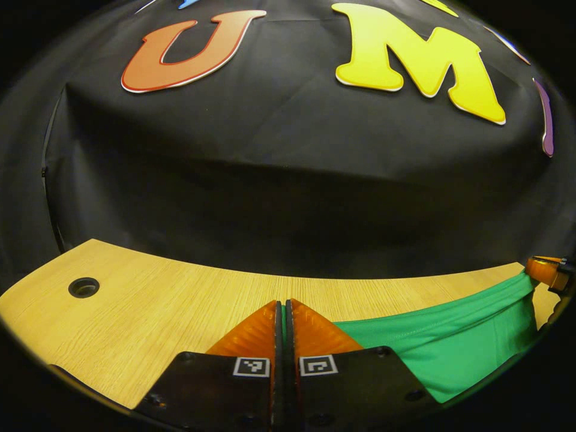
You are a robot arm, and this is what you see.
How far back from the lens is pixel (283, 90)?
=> about 0.244 metres
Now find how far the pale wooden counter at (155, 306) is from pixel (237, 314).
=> about 0.096 metres
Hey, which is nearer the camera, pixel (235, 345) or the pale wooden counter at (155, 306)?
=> pixel (235, 345)
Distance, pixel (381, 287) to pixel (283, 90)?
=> about 0.375 metres
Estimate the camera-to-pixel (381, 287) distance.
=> about 0.245 metres
